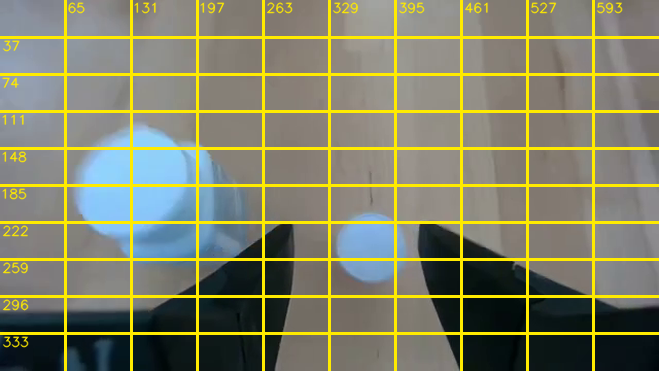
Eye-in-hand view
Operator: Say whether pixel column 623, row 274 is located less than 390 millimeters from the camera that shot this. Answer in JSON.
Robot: {"estimate": true}
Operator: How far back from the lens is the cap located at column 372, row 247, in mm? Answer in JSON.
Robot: {"estimate_mm": 125}
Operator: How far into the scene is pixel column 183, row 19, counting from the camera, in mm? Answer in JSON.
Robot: {"estimate_mm": 238}
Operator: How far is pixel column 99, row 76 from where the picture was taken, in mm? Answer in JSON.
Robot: {"estimate_mm": 224}
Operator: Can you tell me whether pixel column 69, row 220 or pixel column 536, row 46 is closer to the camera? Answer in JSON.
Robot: {"estimate": "pixel column 69, row 220"}
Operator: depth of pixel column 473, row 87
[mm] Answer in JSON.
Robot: {"estimate_mm": 217}
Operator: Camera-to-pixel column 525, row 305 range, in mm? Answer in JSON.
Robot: {"estimate_mm": 60}
